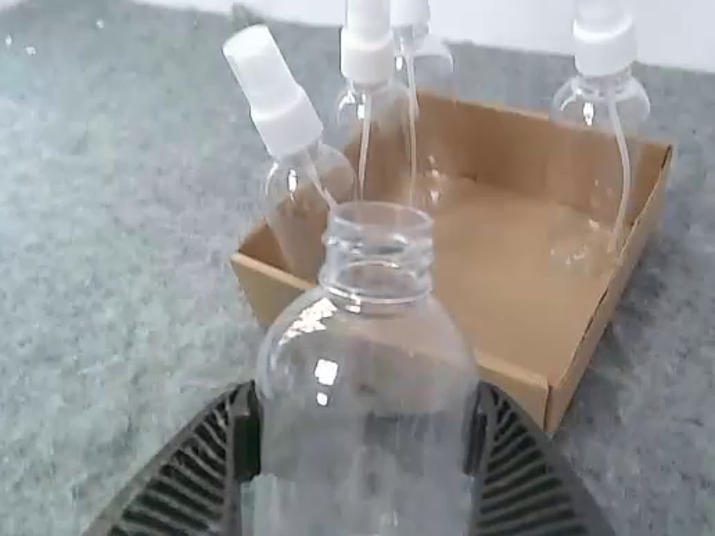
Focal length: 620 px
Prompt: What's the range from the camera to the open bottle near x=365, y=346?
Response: Around 11.6 centimetres

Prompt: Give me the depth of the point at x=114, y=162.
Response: Around 45.4 centimetres

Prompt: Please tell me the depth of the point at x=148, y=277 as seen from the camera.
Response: Around 36.6 centimetres

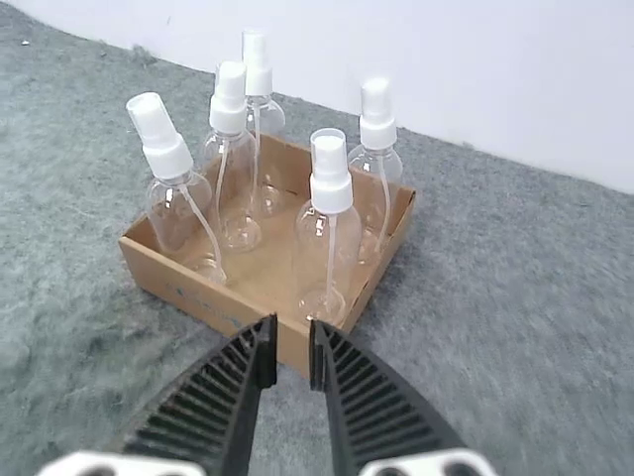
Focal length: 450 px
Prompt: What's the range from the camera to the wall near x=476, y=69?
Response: Around 43.8 centimetres

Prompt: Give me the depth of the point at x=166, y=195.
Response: Around 26.0 centimetres

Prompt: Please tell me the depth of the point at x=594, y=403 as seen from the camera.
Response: Around 30.1 centimetres

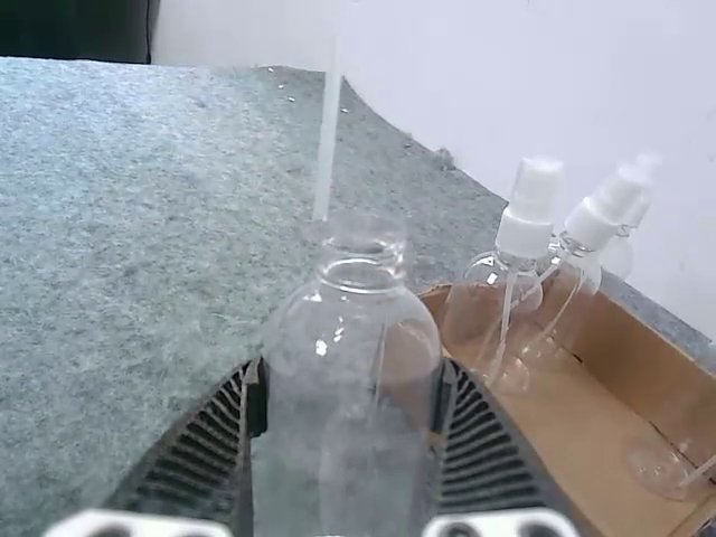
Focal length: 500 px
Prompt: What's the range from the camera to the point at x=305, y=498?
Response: Around 13.4 centimetres

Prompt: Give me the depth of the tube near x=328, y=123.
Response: Around 60.1 centimetres

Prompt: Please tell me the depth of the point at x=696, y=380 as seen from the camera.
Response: Around 29.2 centimetres

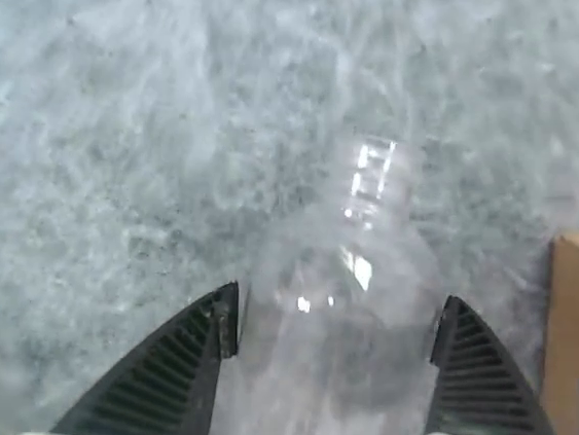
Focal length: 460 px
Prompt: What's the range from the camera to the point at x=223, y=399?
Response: Around 12.8 centimetres

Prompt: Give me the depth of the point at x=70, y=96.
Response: Around 11.3 centimetres

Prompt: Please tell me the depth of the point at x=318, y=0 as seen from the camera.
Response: Around 11.0 centimetres

